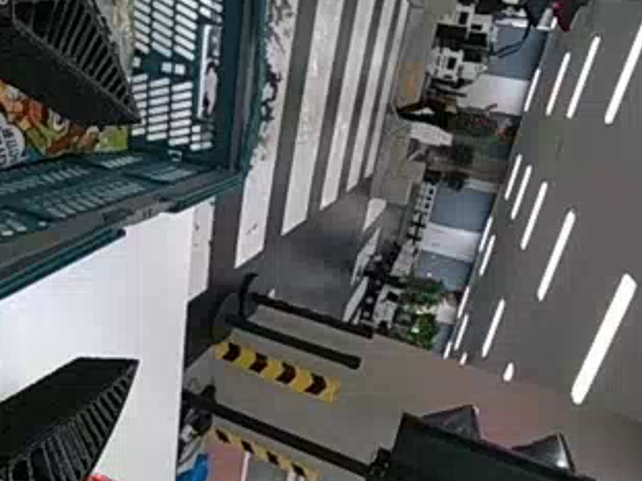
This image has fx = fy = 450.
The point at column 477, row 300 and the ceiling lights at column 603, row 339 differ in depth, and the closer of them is the ceiling lights at column 603, row 339.
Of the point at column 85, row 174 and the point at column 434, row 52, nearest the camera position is the point at column 85, row 174.
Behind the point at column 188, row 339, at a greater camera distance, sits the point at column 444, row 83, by 24 feet.
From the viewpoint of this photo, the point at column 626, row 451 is 8 feet away.
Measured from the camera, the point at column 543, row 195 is 26 feet away.
